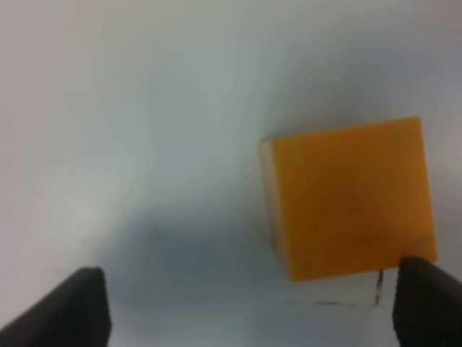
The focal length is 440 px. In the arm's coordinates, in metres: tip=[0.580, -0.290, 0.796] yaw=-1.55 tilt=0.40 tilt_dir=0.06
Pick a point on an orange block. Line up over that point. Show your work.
Orange block: at (349, 193)
Spot straight below the gripper: (237, 258)
Offset right in the picture ≈ 0.029 m
Offset up in the picture ≈ 0.024 m
Picture right, in the arm's axes = (cos(yaw), sin(yaw)) = (cos(-1.55), sin(-1.55)) = (0.021, -1.000)
Picture up, in the arm's axes = (-sin(yaw), cos(yaw)) = (1.000, 0.021)
Move = offset right * picture right + offset up * picture up = 0.029 * (0.021, -1.000) + 0.024 * (1.000, 0.021) = (0.025, -0.028) m
New position = tip + move = (0.580, -0.290) + (0.025, -0.028) = (0.605, -0.318) m
Length of the move = sqrt(0.025^2 + (-0.028)^2) = 0.038 m
Already lined up (within 0.02 m)? 0.038 >= 0.02, so no
